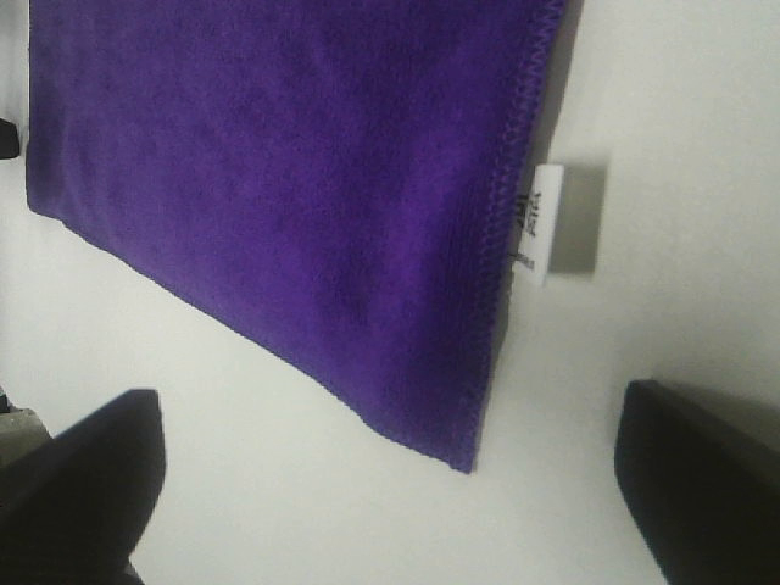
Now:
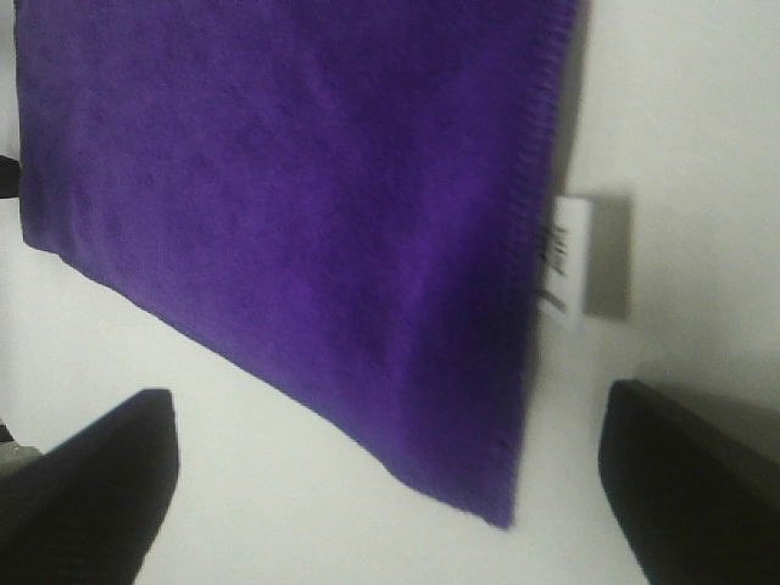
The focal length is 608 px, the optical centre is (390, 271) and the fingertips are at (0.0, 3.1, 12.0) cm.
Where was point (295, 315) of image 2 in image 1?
[286, 278]
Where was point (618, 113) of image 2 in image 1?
[599, 91]
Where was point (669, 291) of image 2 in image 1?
[629, 252]
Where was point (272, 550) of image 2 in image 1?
[255, 497]
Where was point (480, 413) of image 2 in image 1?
[453, 365]
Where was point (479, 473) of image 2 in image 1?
[446, 422]
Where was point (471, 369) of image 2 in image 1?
[447, 324]
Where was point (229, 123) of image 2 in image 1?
[233, 94]
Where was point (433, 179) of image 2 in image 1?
[422, 148]
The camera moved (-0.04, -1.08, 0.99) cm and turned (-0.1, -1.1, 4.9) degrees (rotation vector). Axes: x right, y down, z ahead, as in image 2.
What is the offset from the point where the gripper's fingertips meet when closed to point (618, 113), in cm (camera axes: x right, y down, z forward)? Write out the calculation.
Match in image 1: (599, 91)
Lens distortion: small
Corrected for the turn = (599, 91) rotated by (0.1, 1.1, -4.9) degrees = (596, 71)
Parallax in y = 71 − 113 = -42 px
Pixels from centre = 71 − 271 = -200 px
Depth = (focal length × move down − pixels from centre × move ahead) ÷ parallax = (608 × (-1.08) − (-200) × 0.99) ÷ (-42) = (-656.64 − (-198)) ÷ (-42) = -458.64 ÷ (-42) = 10.9 cm
Right of the camera = (x − centre x) × depth ÷ focal length = (618 − 390) × 10.9 ÷ 608 = 4.1 cm
Down from the camera = (y − centre y) × depth ÷ focal length = (113 − 271) × 10.9 ÷ 608 = -2.8 cm
Offset = (right, down, depth) − fingertips = (4.1, -2.8, 10.9) − (0.0, 3.1, 12.0) = (4.1, -5.9, -1.1) cm
Between the fingers? no
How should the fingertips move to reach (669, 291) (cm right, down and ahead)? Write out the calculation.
Match in image 1: (629, 252)
Lens distortion: small
Corrected for the turn = (629, 252) rotated by (0.1, 1.1, -4.9) degrees = (640, 230)
Parallax in y = 230 − 291 = -61 px
Pixels from centre = 230 − 271 = -41 px
Depth = (focal length × move down − pixels from centre × move ahead) ÷ parallax = (608 × (-1.08) − (-41) × 0.99) ÷ (-61) = (-656.64 − (-40.59)) ÷ (-61) = -616.05 ÷ (-61) = 10.1 cm
Right of the camera = (x − centre x) × depth ÷ focal length = (669 − 390) × 10.1 ÷ 608 = 4.6 cm
Down from the camera = (y − centre y) × depth ÷ focal length = (291 − 271) × 10.1 ÷ 608 = 0.3 cm
Offset = (right, down, depth) − fingertips = (4.6, 0.3, 10.1) − (0.0, 3.1, 12.0) = (4.6, -2.8, -1.9) cm
Between the fingers? no
